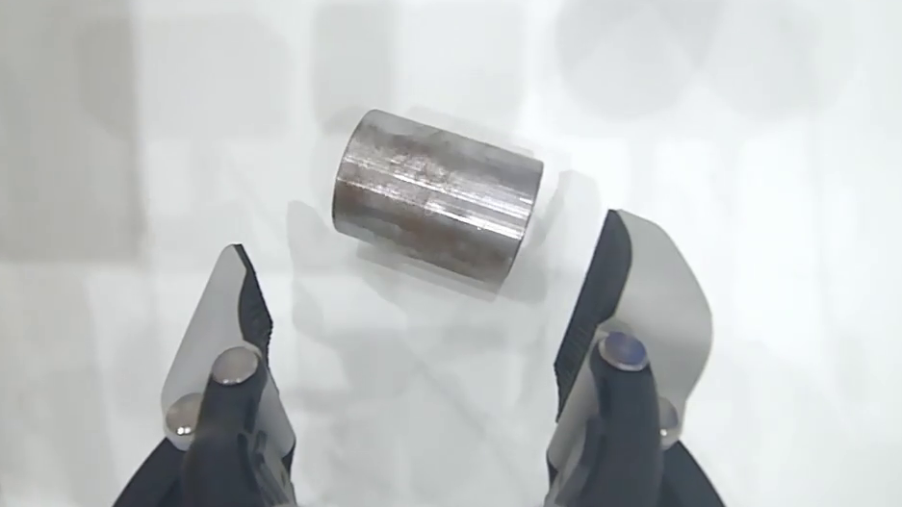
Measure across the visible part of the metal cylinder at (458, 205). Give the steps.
Physical size ~ 5.1 cm
Edge pixels: (339, 164), (526, 229)
Size in the image = sqrt((526 - 339)**2 + (229 - 164)**2) = 198 px
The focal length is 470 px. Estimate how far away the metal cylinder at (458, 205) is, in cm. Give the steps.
Distance from the camera = focal length * physical size / size in the image = 470 * 5.1 / 198 = 12.1 cm
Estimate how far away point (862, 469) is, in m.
0.147
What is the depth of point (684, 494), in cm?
7.5
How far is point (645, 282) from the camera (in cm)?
9.3
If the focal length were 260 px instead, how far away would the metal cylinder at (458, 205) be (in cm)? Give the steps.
Distance from the camera = focal length * physical size / size in the image = 260 * 5.1 / 198 = 6.7 cm
